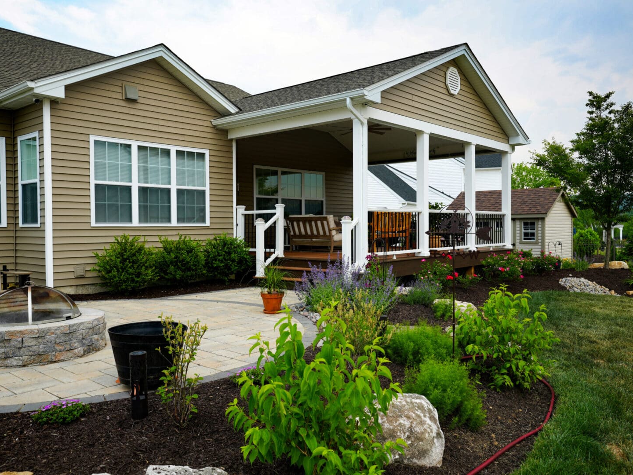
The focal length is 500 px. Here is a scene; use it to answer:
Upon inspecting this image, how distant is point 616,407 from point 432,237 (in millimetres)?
6855

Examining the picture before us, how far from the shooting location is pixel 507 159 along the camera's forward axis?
12.7 metres

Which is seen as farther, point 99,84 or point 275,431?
point 99,84

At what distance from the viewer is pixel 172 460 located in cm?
256

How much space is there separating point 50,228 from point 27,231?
0.78 metres

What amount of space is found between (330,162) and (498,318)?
10.3 metres

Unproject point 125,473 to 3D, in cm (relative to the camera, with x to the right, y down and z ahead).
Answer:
(-92, 114, 243)

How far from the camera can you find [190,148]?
9.80m

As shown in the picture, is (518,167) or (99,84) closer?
(99,84)

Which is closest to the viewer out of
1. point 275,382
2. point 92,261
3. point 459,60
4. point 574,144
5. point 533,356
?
point 275,382

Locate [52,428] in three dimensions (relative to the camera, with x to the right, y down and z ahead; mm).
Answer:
(-1538, 1109, 2934)

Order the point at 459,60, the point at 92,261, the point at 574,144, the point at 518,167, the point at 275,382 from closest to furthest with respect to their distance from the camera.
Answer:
the point at 275,382 → the point at 92,261 → the point at 459,60 → the point at 574,144 → the point at 518,167

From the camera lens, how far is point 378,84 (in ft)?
27.1

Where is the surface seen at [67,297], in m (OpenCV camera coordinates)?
(-2.32, 0.56, 4.70)

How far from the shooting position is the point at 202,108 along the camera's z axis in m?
10.1

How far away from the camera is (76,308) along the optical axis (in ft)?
15.6

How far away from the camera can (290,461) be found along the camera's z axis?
8.51 feet

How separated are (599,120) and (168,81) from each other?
11694 millimetres

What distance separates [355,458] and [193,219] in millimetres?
8176

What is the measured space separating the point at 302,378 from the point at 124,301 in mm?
6313

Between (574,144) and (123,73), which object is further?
(574,144)

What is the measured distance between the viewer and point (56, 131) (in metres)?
7.94

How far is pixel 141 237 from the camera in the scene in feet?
29.6
